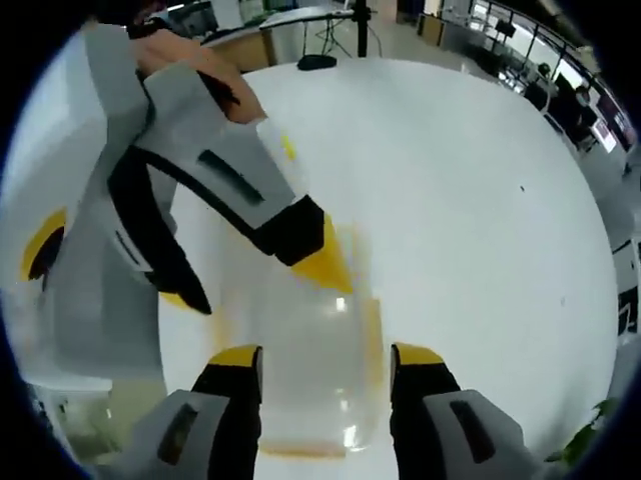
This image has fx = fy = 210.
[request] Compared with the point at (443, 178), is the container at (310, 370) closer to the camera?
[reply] Yep.
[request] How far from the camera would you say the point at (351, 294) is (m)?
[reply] That's 0.208 m.
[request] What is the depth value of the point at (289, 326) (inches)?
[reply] I'd say 7.9 in.
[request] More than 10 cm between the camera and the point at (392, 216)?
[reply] Yep.
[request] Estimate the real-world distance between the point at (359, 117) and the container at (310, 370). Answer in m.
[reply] It's about 0.365 m.
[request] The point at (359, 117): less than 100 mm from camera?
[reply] Nope.
